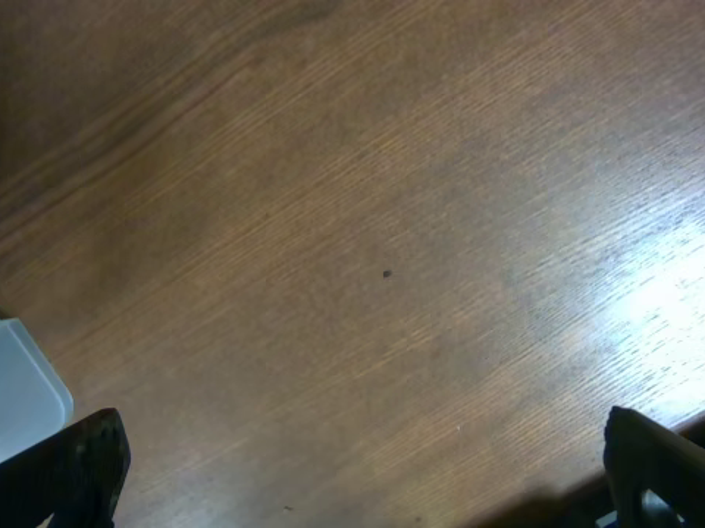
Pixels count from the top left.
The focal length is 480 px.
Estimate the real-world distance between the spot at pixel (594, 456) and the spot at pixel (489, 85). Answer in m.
Roughly 0.228 meters
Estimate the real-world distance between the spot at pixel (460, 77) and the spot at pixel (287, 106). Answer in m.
Roughly 0.096 meters
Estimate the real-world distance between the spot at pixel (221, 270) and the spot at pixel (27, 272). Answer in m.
Roughly 0.121 meters
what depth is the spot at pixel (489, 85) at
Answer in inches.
Roughly 10.1 inches
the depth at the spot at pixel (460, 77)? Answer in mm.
Roughly 258 millimeters
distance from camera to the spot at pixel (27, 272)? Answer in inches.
Roughly 11.4 inches
